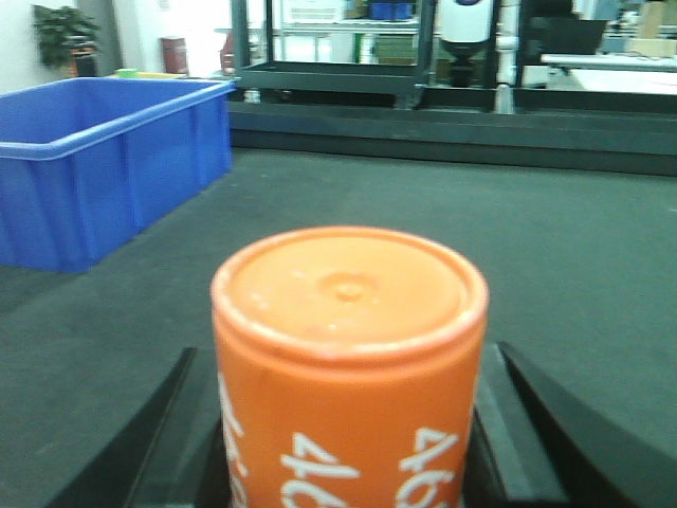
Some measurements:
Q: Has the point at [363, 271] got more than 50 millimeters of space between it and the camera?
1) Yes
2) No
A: 1
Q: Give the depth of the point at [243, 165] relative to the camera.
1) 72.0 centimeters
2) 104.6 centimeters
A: 2
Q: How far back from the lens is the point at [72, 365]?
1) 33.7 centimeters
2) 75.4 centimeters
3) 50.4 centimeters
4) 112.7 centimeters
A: 3
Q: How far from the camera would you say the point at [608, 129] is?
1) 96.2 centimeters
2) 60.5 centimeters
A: 1
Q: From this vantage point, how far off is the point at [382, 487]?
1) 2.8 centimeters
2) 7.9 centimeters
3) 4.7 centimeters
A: 2
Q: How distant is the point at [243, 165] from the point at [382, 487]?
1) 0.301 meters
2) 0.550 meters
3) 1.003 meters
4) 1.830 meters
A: 3
